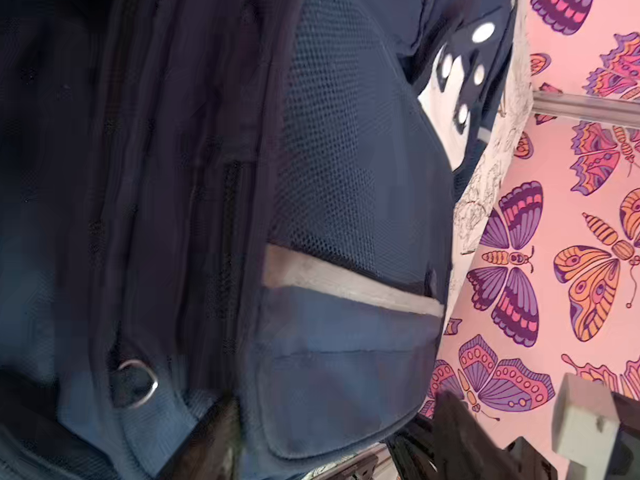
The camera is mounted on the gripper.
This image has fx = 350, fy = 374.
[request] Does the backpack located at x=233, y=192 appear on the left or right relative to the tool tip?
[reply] left
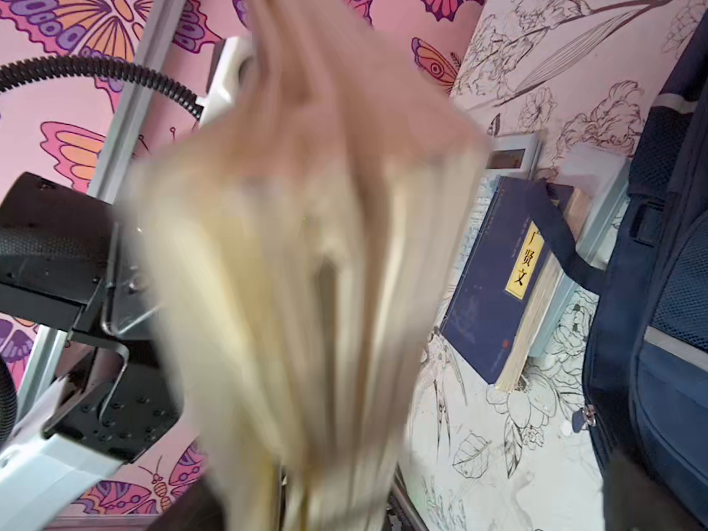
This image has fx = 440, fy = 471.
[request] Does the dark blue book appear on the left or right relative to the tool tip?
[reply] right
